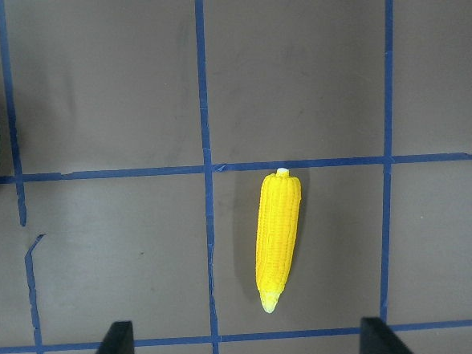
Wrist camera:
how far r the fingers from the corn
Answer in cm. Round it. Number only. 31
